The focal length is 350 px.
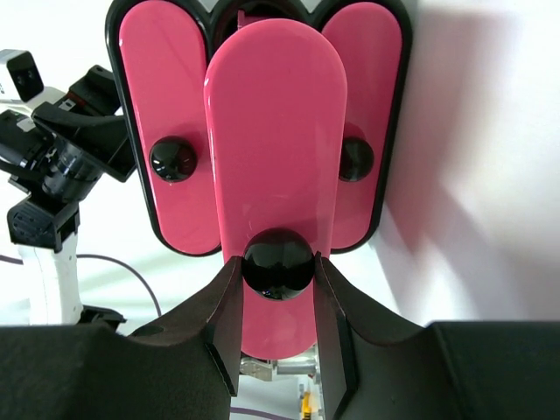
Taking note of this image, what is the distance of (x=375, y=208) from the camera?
0.27 meters

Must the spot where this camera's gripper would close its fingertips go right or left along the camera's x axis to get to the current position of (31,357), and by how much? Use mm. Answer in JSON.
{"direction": "left", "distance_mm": 21}

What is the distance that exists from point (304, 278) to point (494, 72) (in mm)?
106

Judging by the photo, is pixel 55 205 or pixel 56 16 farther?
pixel 56 16

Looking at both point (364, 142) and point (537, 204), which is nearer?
point (537, 204)

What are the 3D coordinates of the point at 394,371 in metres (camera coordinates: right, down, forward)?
(0.013, 0.019, 0.041)

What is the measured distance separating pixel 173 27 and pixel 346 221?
0.18m

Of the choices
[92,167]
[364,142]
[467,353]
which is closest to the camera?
[467,353]

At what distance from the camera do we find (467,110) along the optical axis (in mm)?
148

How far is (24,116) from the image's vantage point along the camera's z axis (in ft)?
1.29

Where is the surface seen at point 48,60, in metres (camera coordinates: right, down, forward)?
(-0.479, -0.309, 0.685)

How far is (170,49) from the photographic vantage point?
202 millimetres

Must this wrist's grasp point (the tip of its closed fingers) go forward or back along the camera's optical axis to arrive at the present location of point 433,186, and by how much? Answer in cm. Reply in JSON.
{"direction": "forward", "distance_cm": 3.3}

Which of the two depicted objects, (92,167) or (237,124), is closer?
(237,124)

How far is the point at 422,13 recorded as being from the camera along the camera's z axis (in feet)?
0.63

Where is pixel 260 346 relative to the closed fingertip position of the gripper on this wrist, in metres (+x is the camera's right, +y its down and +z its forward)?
(-0.011, 0.048, 0.032)

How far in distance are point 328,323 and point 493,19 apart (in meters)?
0.13

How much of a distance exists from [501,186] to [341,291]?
7.5 centimetres

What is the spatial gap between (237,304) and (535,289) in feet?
0.31

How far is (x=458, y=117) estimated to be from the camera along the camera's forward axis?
15.4 centimetres

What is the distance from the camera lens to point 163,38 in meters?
0.20

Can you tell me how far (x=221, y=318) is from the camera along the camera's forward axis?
0.269 feet

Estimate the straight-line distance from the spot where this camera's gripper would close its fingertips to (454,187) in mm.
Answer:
89

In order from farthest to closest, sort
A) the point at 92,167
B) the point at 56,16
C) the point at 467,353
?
the point at 56,16, the point at 92,167, the point at 467,353

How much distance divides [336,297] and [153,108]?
0.601 ft

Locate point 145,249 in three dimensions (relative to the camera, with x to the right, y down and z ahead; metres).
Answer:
(-0.366, 0.092, 0.892)

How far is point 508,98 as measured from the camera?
121 millimetres
